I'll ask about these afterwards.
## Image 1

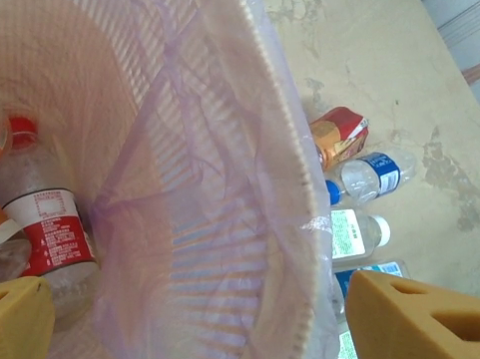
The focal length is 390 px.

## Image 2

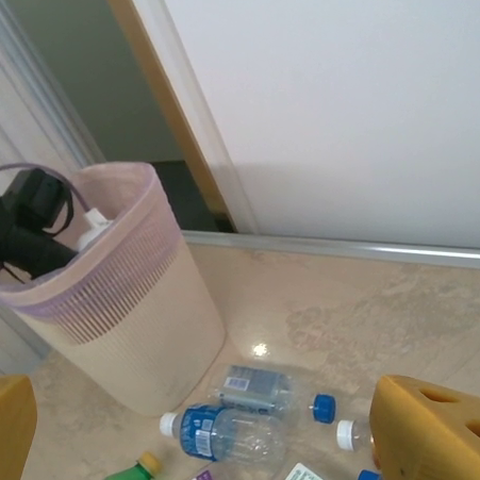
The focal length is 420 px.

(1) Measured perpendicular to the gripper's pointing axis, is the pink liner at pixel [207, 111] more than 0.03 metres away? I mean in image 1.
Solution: no
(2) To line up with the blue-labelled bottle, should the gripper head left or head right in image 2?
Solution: right
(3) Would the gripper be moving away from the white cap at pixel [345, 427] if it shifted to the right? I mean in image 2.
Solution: no
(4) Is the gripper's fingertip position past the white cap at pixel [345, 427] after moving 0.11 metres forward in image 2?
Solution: no
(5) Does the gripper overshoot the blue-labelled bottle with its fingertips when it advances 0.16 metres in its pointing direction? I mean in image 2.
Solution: no
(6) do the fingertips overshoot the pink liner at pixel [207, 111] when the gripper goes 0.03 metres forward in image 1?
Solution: no
